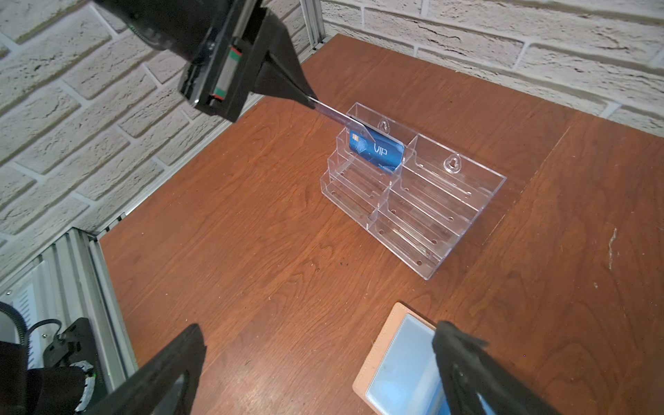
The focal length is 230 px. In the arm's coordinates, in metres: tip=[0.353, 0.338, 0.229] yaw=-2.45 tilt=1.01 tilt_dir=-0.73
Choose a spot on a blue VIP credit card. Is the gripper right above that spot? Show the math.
Blue VIP credit card: pixel (381, 151)
Spot straight below the gripper: (362, 345)
Gap right in the image ≈ 0.049 m
Gap up in the image ≈ 0.209 m
Image right, in the arm's axes = (cos(yaw), sin(yaw)) = (cos(-2.45), sin(-2.45)) = (-0.770, -0.638)
Image up, in the arm's axes = (-sin(yaw), cos(yaw)) = (0.638, -0.770)
Move = gap right × image right + gap up × image up = 0.049 × (-0.770, -0.638) + 0.209 × (0.638, -0.770) = (0.096, -0.192) m
Goal = tip + move = (0.353, 0.338) + (0.096, -0.192) = (0.449, 0.146) m
Length of the move = √(0.096² + (-0.192)²) = 0.215 m
Lined up (within 0.02 m)? 0.215 ≥ 0.02, so no
